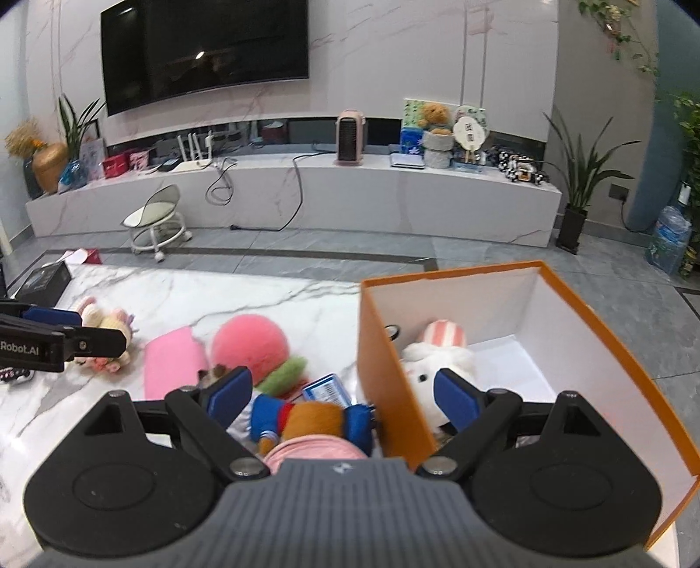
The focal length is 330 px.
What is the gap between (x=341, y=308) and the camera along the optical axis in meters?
0.435

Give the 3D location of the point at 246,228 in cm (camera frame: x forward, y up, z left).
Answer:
(152.6, 31.8, 47.5)

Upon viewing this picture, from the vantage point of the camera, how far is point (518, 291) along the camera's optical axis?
0.336 metres

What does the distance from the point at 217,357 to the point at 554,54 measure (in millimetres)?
1839

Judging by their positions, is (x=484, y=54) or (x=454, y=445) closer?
(x=454, y=445)

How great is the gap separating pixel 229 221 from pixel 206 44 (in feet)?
3.030

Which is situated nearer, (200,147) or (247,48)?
(247,48)

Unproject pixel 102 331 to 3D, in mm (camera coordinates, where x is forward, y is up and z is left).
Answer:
(165, -24, 153)

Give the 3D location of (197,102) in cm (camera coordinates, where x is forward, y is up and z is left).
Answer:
(138.4, 101.1, 77.2)

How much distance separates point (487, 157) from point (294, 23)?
1127mm

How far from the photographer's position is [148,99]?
1280mm

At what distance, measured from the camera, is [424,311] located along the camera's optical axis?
0.319m

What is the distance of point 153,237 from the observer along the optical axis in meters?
1.255

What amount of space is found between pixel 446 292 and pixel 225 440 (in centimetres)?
27.7

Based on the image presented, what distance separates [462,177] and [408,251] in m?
0.407

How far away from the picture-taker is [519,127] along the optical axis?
1313 millimetres

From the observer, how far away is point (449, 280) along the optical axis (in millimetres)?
301

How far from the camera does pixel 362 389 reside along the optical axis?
0.331m

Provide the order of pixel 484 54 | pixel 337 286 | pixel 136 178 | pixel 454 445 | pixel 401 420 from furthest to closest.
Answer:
pixel 136 178
pixel 484 54
pixel 337 286
pixel 401 420
pixel 454 445

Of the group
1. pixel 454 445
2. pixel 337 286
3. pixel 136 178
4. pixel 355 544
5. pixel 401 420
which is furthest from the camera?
pixel 136 178

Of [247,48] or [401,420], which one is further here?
[247,48]

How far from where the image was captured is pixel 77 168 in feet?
4.726

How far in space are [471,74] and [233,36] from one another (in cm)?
111.8
